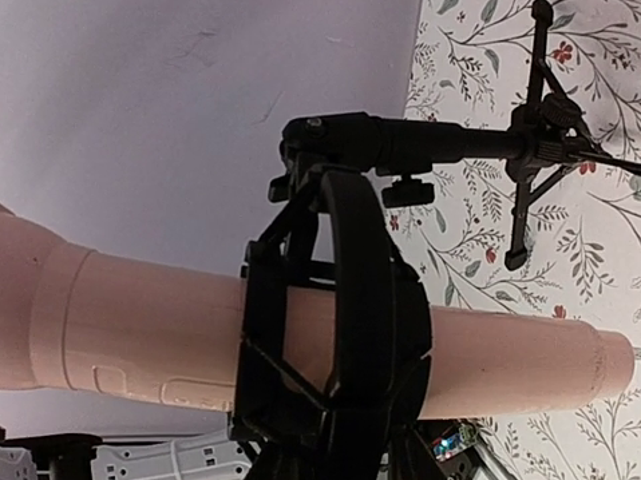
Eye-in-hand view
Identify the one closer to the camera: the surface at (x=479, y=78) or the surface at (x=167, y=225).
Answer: The surface at (x=479, y=78), I think.
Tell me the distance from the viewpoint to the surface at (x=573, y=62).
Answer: 25.3 centimetres from the camera.
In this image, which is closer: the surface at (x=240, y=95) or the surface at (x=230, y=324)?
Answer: Should be the surface at (x=230, y=324).
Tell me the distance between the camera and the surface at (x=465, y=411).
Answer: Looks like 11.5 centimetres.
